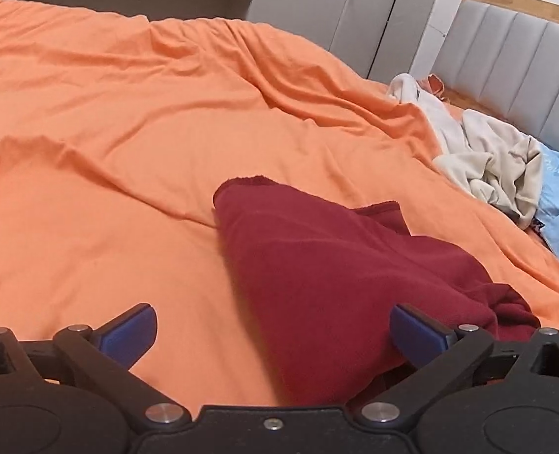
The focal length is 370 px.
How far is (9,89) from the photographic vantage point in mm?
481

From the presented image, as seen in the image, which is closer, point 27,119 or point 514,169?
point 27,119

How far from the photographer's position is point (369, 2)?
1676mm

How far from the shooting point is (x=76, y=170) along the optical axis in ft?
1.142

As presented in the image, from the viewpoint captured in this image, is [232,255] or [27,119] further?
[27,119]

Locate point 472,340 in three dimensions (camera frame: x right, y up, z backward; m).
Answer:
(0.054, -0.032, -0.089)

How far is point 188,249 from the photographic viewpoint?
311 millimetres

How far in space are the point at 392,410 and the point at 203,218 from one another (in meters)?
0.310

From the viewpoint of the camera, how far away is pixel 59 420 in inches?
2.04

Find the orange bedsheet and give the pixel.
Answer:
(48, 134)

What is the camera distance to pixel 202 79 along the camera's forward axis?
0.757 meters

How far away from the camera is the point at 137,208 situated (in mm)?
336

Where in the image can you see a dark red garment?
(319,273)

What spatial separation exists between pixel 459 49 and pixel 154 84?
1303 millimetres

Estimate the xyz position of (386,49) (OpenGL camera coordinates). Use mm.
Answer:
(609, 1004, -1865)

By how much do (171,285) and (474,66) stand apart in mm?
1491

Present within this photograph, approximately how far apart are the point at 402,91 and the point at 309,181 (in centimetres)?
66.0

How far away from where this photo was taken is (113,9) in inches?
57.90

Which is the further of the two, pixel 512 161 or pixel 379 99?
pixel 379 99
